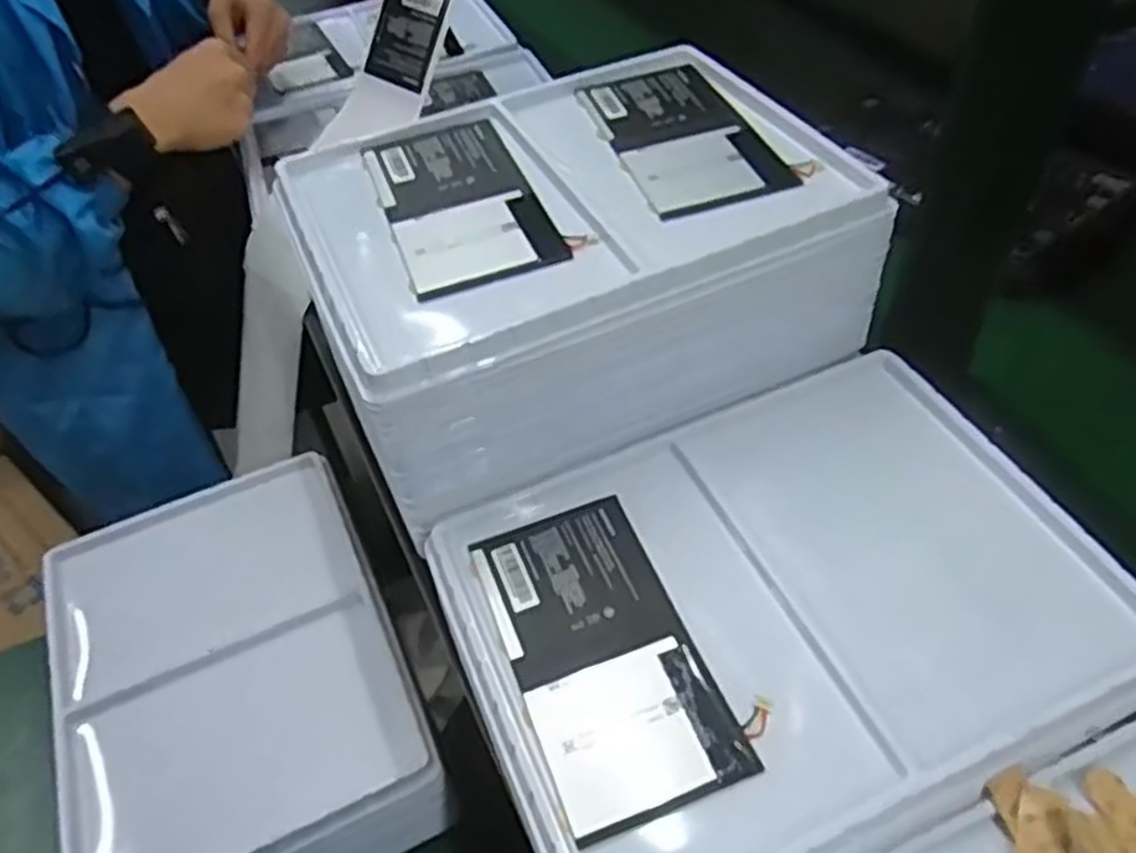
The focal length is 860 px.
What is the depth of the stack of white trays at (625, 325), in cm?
56.4
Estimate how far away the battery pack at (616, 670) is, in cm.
44.1
